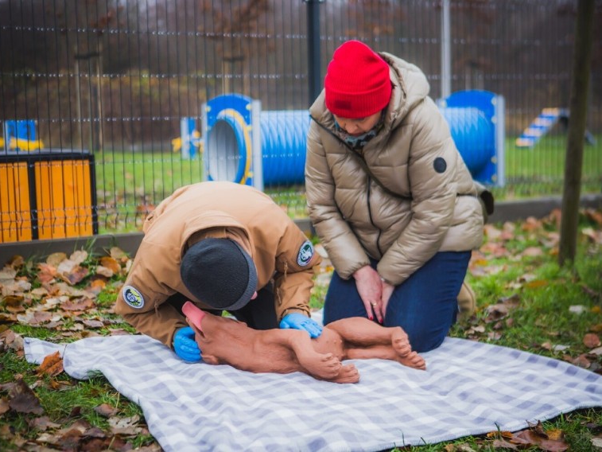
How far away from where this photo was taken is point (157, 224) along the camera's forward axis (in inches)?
134

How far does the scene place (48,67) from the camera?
531 centimetres

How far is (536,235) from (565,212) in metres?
1.52

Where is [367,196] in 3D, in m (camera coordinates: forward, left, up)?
(3.96, -0.35, 0.16)

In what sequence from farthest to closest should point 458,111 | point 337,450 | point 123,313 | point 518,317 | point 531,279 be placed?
1. point 458,111
2. point 531,279
3. point 518,317
4. point 123,313
5. point 337,450

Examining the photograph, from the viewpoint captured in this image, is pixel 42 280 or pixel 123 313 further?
pixel 42 280

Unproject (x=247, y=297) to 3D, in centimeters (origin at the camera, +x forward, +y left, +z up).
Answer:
(298, 22, -29)

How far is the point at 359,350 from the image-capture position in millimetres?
3739

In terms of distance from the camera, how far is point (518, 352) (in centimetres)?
390

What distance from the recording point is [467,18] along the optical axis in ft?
36.0

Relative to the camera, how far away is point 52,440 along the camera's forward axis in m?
2.66

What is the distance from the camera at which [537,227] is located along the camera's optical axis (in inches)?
286

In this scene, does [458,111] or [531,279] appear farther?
[458,111]

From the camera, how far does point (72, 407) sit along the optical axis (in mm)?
2965

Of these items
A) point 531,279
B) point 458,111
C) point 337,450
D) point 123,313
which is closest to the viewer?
point 337,450

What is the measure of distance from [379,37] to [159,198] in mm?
3219

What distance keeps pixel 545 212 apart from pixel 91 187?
4647mm

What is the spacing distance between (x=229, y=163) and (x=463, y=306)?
2818 mm

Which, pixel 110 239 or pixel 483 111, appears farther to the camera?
pixel 483 111

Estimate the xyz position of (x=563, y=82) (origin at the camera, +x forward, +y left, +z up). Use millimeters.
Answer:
(9263, -3267, 1787)

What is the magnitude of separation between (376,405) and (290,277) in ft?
2.86

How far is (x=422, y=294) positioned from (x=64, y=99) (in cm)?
320

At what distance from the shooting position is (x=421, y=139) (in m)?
3.72
